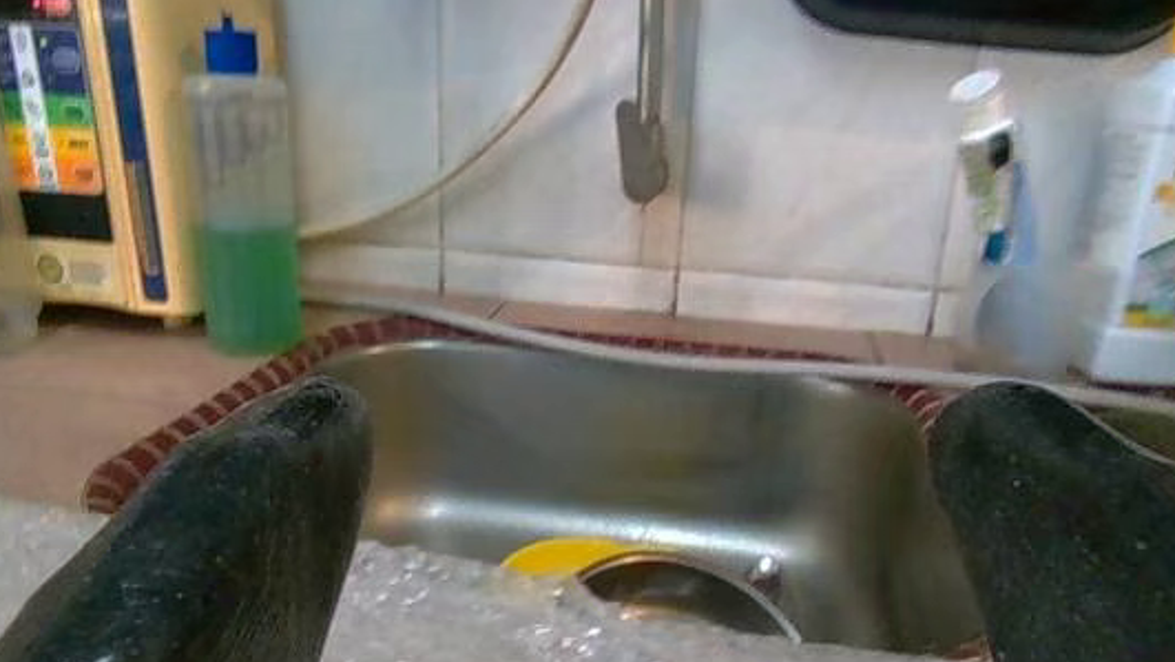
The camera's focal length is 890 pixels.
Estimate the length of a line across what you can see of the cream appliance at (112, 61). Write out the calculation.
Physical size ~ 18.7 cm
Edge pixels: (2, 100), (271, 7)
Size in the image = sqrt((271 - 2)**2 + (100 - 7)**2) = 285 px
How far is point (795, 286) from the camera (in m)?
0.679
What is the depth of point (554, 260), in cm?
70.7
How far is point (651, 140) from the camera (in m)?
0.602
